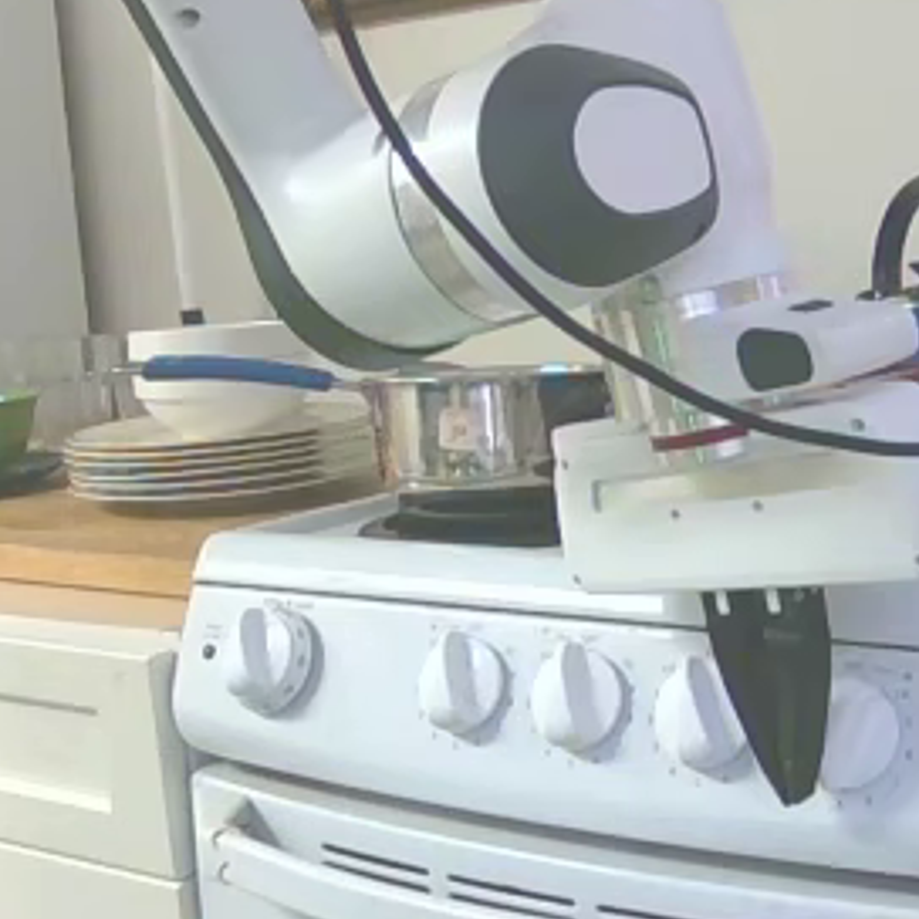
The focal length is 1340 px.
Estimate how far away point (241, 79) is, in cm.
49.2
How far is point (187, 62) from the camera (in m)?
0.486
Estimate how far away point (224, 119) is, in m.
0.497
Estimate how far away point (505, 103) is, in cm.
43.5
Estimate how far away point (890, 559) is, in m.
0.496
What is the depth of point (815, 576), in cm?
52.3
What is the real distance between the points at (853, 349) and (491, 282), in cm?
13.3
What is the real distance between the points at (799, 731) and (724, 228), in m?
0.208
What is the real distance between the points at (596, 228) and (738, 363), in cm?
9.1
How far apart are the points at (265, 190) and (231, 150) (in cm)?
2.0
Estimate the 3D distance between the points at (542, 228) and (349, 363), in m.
0.135
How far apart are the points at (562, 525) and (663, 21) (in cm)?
23.0
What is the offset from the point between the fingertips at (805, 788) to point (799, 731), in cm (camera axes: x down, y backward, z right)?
-2.9, 1.9, -0.5
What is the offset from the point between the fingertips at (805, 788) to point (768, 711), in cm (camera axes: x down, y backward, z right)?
-3.5, 0.8, -1.7
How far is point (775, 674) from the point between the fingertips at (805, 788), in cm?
5.7
